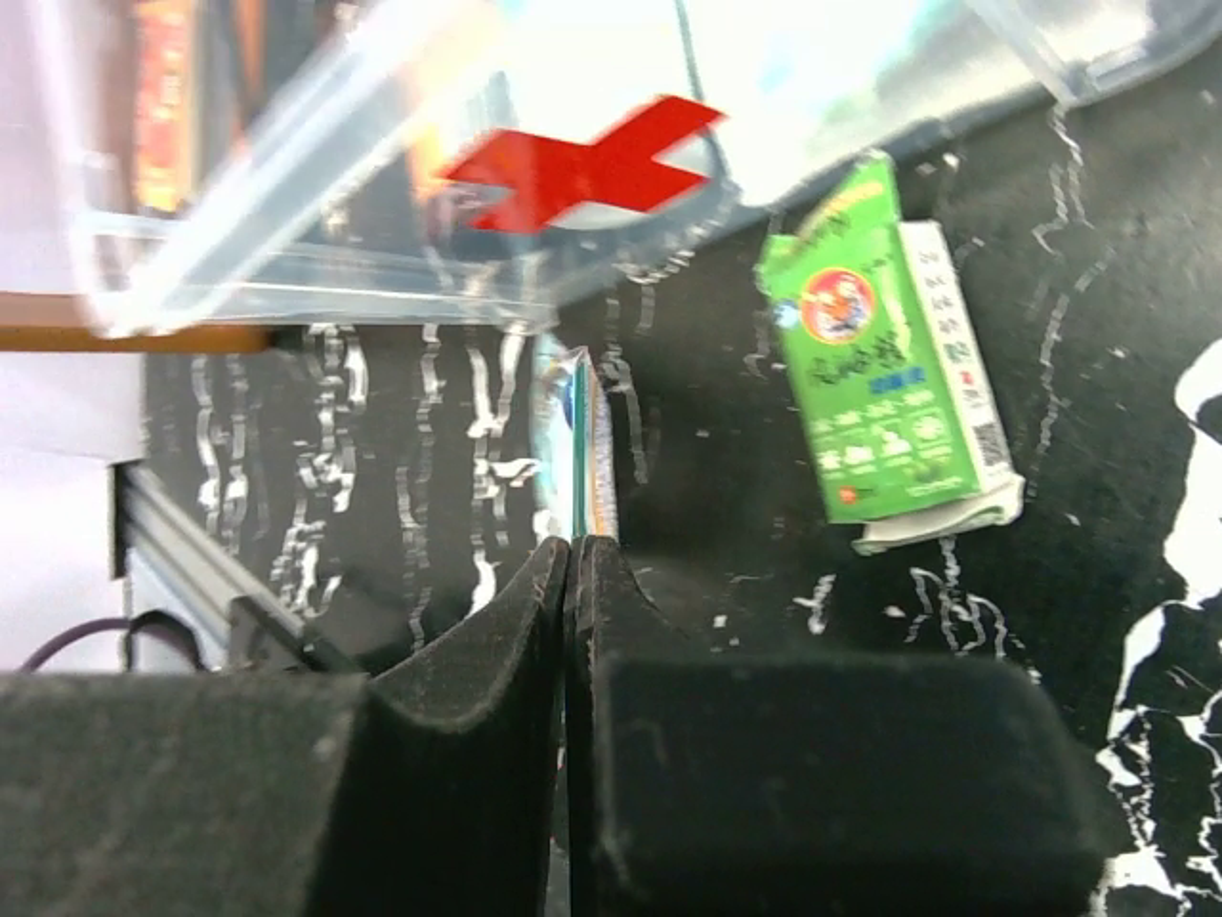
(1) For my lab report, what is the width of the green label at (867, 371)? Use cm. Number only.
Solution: 3.0
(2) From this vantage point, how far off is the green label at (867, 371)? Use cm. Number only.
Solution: 15.1
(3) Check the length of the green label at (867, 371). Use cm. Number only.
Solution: 6.6
